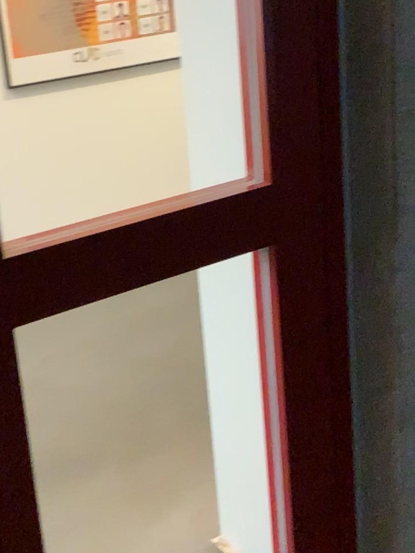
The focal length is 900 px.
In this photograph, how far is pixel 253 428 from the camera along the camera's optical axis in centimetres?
189

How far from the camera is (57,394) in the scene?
3.03 m

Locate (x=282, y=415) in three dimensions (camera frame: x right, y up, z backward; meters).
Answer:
(0.11, -0.20, -1.39)

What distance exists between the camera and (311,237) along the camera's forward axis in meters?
1.35

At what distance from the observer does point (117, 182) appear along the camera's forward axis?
4320mm

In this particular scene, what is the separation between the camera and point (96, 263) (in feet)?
3.74

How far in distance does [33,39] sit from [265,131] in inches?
110

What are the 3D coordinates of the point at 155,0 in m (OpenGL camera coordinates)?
(-0.24, 1.31, -4.18)

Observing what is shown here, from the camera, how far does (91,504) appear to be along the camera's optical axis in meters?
2.46

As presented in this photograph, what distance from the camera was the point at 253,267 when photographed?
4.36 feet

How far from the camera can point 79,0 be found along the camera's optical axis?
3.89 metres

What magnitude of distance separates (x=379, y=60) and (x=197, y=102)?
0.64 metres

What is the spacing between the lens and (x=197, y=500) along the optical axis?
2455 millimetres

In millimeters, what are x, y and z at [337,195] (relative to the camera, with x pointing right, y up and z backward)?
(194, 122, -1361)
